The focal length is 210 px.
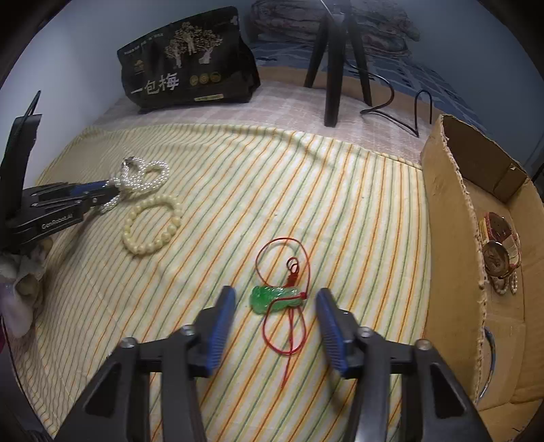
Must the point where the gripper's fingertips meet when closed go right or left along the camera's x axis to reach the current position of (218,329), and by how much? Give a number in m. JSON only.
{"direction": "left", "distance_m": 0.023}

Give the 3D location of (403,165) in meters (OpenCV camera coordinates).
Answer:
(0.130, -0.072, 0.172)

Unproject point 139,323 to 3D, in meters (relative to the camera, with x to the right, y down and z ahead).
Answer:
(-0.092, 0.060, 0.113)

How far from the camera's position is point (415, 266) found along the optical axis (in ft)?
0.400

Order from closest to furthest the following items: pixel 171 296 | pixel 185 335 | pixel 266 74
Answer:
pixel 185 335 → pixel 171 296 → pixel 266 74

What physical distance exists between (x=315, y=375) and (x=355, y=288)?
5.7 centimetres

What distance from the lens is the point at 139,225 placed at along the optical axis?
15.2cm

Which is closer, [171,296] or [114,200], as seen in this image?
[171,296]

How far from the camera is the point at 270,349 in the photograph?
0.346ft

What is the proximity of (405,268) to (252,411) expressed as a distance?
5.25 inches

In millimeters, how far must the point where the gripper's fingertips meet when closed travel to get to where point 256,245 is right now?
34

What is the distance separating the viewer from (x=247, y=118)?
0.221 m

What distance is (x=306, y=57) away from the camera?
1.416 feet

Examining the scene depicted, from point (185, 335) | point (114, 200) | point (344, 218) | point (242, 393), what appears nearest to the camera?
point (185, 335)

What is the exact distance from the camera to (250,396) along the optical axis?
92 mm

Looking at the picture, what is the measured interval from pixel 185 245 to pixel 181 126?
172 mm

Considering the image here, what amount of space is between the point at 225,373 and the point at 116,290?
0.104 m

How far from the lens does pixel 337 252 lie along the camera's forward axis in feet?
0.431

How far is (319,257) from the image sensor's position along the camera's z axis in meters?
0.131

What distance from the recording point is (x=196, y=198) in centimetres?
16.0

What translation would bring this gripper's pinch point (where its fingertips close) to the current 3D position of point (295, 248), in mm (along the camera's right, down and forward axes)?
(13, -29, 6)

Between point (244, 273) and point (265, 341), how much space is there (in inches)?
1.72

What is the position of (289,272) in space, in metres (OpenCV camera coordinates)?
(0.010, 0.022, 0.127)

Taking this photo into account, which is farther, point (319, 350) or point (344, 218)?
point (344, 218)

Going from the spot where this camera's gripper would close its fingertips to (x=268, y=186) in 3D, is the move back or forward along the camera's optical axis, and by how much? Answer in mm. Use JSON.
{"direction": "forward", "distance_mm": 32}

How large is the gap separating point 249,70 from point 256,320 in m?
0.303

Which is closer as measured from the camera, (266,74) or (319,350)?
(319,350)
